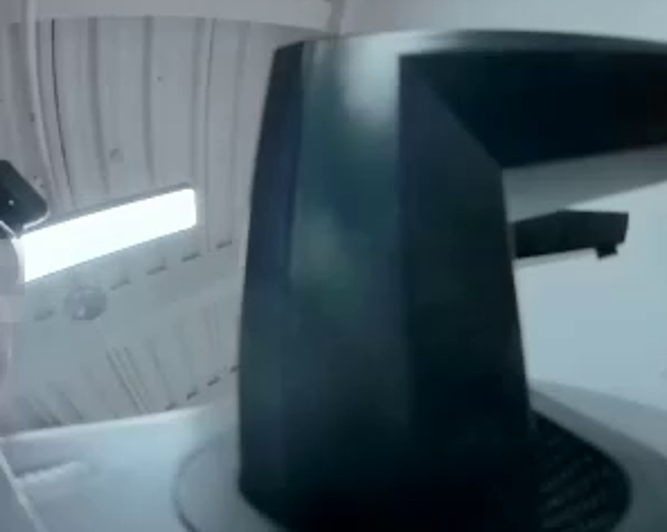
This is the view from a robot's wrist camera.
How far does the surface at (188, 100) lie from the point of view of this shot?
1.56 m.
closer to camera: the surface at (174, 174) or the surface at (251, 10)?
The surface at (251, 10).
What's the z-distance of the surface at (147, 201) from the camera?
1.20 m.
Determine the distance from the surface at (663, 325) to the surface at (174, 174).
2.37 m.
Depth of the surface at (145, 80) from the viewer?
1.37 m.
Let me know the depth of the surface at (665, 219).
0.79 m.
Along the viewing direction, how far away is the surface at (663, 325)?
0.91 m.
